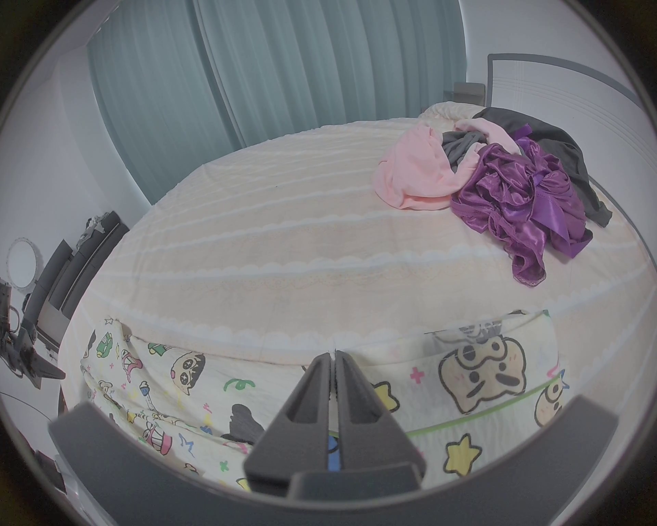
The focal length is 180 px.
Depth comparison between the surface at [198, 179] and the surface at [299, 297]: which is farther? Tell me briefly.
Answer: The surface at [198, 179] is deeper.
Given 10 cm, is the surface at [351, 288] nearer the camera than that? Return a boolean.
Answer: false
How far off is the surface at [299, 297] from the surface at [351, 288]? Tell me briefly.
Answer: Just about 4.9 cm.
